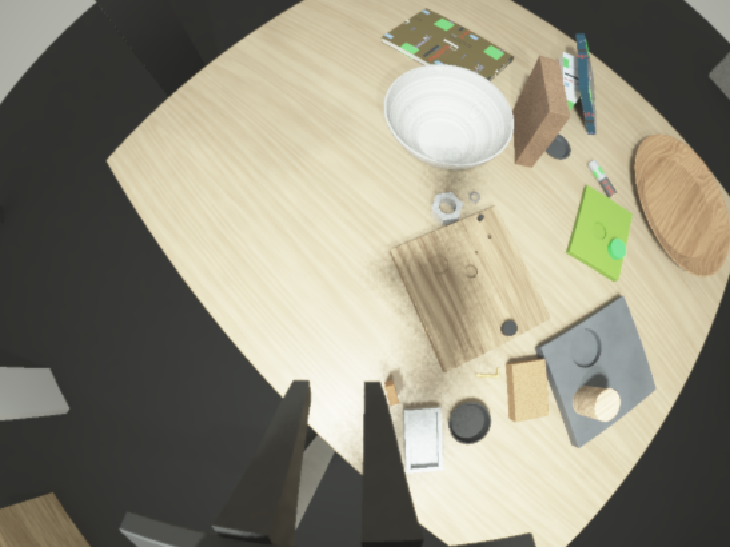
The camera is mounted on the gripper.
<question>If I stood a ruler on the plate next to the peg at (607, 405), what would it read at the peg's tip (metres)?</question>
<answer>about 0.057 meters</answer>
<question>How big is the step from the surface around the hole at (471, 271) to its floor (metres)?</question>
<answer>about 0.007 meters</answer>
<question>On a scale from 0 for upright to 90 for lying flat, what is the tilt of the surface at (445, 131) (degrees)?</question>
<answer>about 90 degrees</answer>
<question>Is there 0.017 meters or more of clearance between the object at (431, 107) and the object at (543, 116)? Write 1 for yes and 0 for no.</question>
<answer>1</answer>
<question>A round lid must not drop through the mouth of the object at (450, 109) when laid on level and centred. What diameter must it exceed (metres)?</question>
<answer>about 0.172 meters</answer>
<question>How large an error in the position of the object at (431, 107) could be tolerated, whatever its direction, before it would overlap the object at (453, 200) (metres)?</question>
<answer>about 0.032 meters</answer>
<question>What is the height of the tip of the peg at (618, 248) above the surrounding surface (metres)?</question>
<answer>about 0.011 meters</answer>
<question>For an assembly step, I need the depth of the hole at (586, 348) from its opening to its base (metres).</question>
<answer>about 0.011 meters</answer>
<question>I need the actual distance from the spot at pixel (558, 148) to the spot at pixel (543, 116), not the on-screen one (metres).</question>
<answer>about 0.150 meters</answer>
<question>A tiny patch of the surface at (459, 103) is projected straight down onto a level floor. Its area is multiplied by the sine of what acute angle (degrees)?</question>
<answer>about 38 degrees</answer>
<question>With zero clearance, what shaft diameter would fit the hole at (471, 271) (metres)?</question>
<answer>about 0.018 meters</answer>
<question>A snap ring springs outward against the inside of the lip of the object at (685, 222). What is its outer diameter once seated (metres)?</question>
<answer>about 0.274 meters</answer>
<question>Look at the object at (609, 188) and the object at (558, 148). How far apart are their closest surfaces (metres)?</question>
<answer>about 0.036 meters</answer>
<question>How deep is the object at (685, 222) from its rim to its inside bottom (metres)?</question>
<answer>about 0.023 meters</answer>
